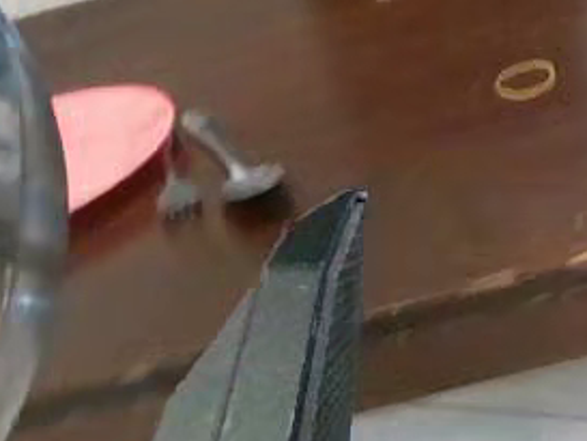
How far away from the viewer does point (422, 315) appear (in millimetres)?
366

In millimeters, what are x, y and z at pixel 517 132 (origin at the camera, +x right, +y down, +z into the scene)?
(121, -47, 460)

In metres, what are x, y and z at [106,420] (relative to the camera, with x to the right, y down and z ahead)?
(-0.079, 0.085, 0.410)

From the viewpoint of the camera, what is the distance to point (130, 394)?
401 mm

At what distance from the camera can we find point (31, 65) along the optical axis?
17.3cm

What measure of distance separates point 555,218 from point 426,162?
99 millimetres

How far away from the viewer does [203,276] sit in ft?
1.455

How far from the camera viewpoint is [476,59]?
1.828ft

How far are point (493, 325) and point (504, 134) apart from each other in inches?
5.38

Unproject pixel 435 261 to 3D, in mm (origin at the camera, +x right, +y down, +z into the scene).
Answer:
(63, 18, 387)

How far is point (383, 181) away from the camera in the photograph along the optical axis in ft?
1.513

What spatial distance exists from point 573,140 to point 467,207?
0.073 meters

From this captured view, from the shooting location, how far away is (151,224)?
50.4 centimetres

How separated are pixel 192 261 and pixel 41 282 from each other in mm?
298

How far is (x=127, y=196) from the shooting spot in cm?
53.8

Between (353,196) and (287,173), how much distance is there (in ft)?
1.297

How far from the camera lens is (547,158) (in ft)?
1.410
